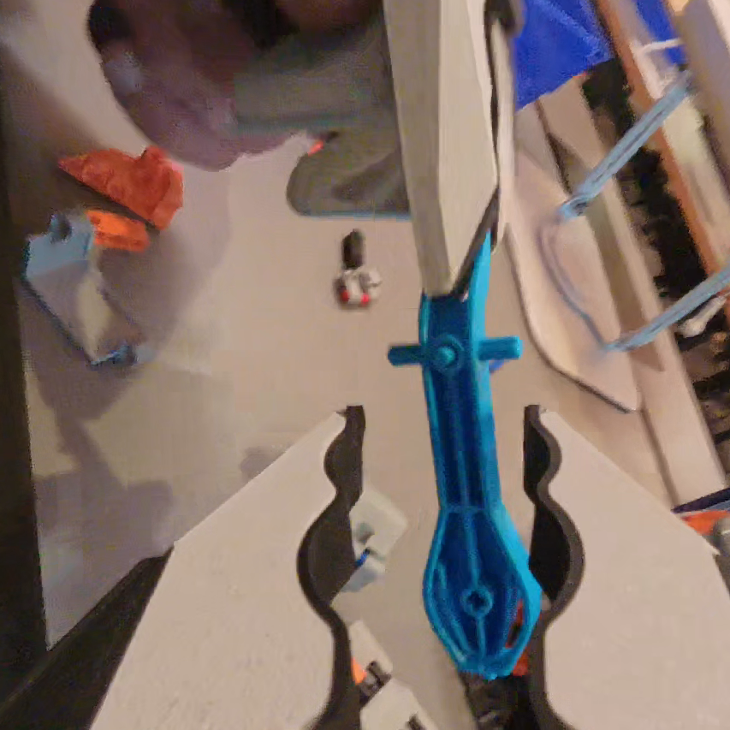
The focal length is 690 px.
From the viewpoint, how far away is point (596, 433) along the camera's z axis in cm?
48.9

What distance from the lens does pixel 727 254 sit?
191.7 centimetres

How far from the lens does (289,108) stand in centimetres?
16.7

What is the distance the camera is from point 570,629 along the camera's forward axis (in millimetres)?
75

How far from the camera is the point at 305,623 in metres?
0.079

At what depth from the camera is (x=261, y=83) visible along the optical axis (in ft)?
0.568

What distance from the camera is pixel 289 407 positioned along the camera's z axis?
0.924ft

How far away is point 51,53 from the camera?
0.286m

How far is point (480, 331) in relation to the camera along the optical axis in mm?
138
